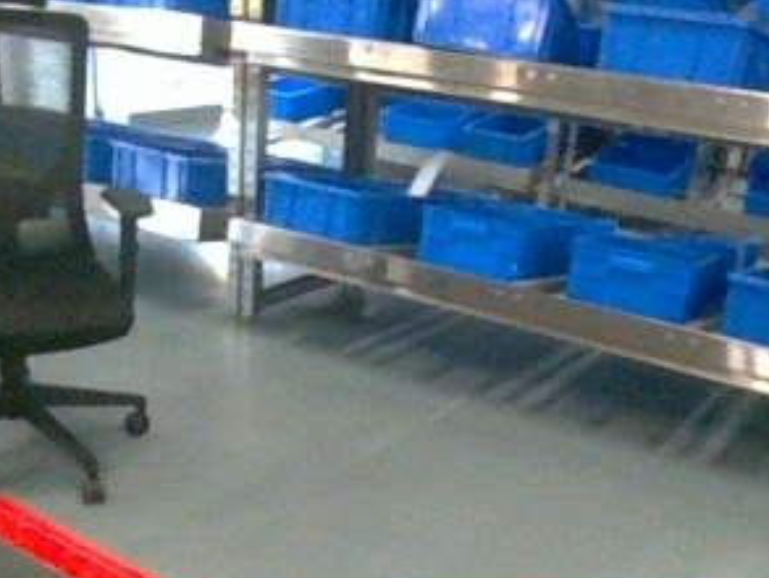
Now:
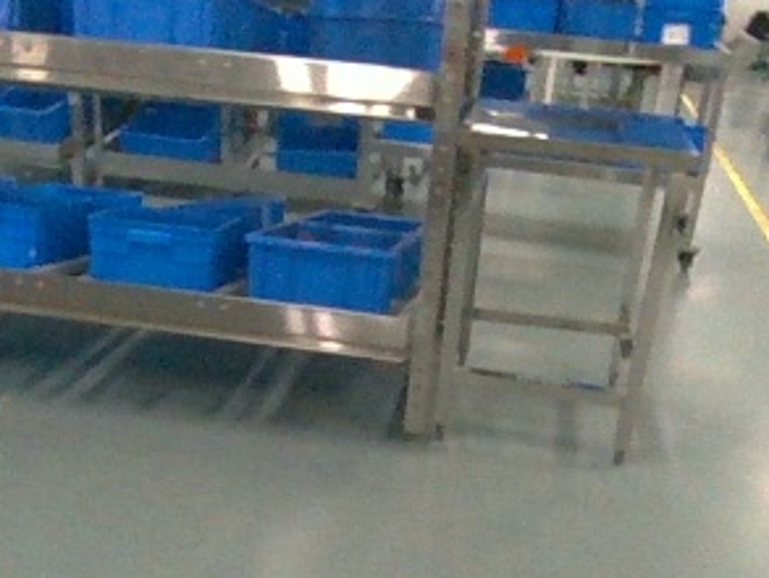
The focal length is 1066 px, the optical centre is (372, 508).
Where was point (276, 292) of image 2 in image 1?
[750, 334]
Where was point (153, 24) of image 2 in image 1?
[676, 62]
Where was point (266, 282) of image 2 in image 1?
[742, 322]
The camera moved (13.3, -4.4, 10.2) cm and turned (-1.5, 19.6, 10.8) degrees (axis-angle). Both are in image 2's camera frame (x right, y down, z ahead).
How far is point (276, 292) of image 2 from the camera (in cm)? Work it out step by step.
Same point in image 1: (750, 334)
Lens distortion: small
With the camera's turn undone = (750, 334) rotated by (1.5, -19.6, -10.8) degrees = (334, 284)
Parallax in x = 334 - 276 = 58 px
Pixels from centre = 334 - 372 = -38 px
Depth = (focal length × move right - pixels from centre × move ahead) / parallax = (1066 × 13.3 - (-38) × 10.2) / 58 = (14177.8 - (-387.6)) / 58 = 14565.4 / 58 = 251.1 cm
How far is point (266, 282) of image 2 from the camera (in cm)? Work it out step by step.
Same point in image 1: (742, 322)
Lens distortion: small
With the camera's turn undone = (742, 322) rotated by (1.5, -19.6, -10.8) degrees = (325, 273)
Parallax in x = 325 - 266 = 59 px
Pixels from centre = 325 - 372 = -47 px
Depth = (focal length × move right - pixels from centre × move ahead) / parallax = (1066 × 13.3 - (-47) × 10.2) / 59 = (14177.8 - (-479.4)) / 59 = 14657.2 / 59 = 248.4 cm
